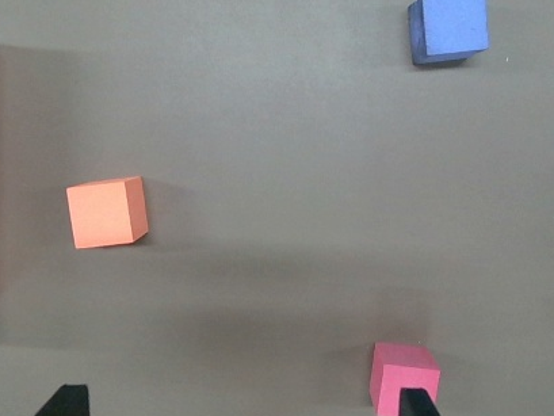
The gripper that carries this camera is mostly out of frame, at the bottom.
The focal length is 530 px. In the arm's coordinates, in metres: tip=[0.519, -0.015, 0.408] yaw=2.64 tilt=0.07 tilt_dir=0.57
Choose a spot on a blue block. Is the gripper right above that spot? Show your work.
Blue block: pixel (447, 18)
Going straight down, the gripper lands at: (283, 200)
Error right in the picture ≈ 0.160 m
Error up in the picture ≈ 0.178 m
Picture right, in the arm's axes = (cos(yaw), sin(yaw)) = (cos(2.64), sin(2.64)) = (-0.877, 0.481)
Picture up, in the arm's axes = (-sin(yaw), cos(yaw)) = (-0.481, -0.877)
Move = error right × picture right + error up × picture up = 0.160 × (-0.877, 0.481) + 0.178 × (-0.481, -0.877) = (-0.226, -0.079) m
Target = tip + move = (0.519, -0.015) + (-0.226, -0.079) = (0.293, -0.094) m
Distance to move = √((-0.226)² + (-0.079)²) = 0.239 m
Lined up (within 0.02 m)? 0.239 ≥ 0.02, so no
